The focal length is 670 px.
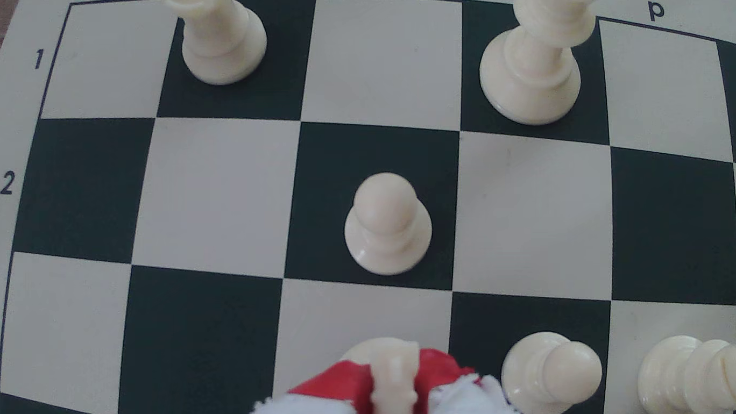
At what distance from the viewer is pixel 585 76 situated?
156 millimetres

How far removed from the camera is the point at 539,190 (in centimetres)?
14.9

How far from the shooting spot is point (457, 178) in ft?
0.494

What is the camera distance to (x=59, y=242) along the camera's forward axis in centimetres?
15.2

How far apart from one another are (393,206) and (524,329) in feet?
0.150

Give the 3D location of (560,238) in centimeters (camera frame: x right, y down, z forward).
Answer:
(4.4, 0.7, 14.6)

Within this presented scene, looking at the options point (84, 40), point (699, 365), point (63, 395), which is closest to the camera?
point (699, 365)

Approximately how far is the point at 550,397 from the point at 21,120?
0.497 feet

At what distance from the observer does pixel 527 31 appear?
0.123m

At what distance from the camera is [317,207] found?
0.150 m

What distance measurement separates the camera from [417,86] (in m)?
0.157

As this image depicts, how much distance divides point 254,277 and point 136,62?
0.067m

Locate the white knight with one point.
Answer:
[392, 410]

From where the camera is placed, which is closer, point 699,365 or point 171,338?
point 699,365

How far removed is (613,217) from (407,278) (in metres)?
0.051

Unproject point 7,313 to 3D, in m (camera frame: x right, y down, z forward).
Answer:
(-0.093, 0.027, 0.148)

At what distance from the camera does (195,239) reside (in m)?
0.150
